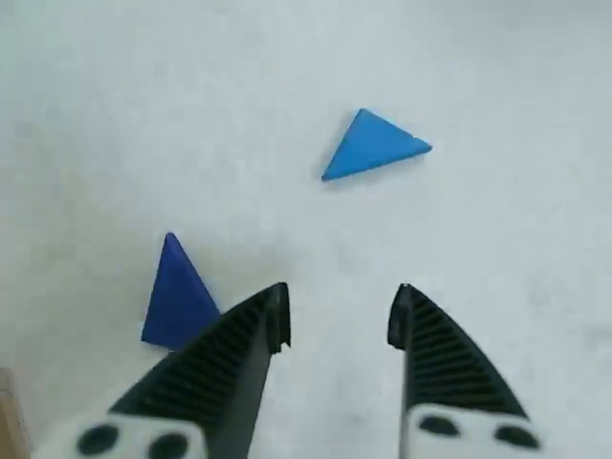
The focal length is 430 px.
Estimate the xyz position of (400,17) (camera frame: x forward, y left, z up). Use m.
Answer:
(0.183, -0.034, 0.089)

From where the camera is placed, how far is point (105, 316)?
19.6cm

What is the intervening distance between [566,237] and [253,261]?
0.131m

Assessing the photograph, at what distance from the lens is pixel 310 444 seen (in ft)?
0.620

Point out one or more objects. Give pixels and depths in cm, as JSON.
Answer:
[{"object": "dark blue triangle", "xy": [177, 296], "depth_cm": 18.5}, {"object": "lighter blue triangle", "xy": [376, 145], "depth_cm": 17.9}, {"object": "bare bench", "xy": [496, 221], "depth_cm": 18.0}]

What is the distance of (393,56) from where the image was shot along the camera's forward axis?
0.600 ft

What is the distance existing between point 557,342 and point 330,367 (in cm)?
9.5

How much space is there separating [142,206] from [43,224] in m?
0.048

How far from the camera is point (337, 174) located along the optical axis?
180 mm

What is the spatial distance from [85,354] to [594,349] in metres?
0.220

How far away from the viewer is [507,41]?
178 mm

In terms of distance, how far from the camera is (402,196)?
18.3cm

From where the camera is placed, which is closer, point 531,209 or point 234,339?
point 234,339

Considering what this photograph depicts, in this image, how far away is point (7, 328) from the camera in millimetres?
201

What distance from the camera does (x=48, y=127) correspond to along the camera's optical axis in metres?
0.197

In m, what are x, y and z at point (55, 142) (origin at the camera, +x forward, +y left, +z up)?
(0.197, 0.119, 0.040)

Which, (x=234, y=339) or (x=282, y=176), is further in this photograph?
(x=282, y=176)
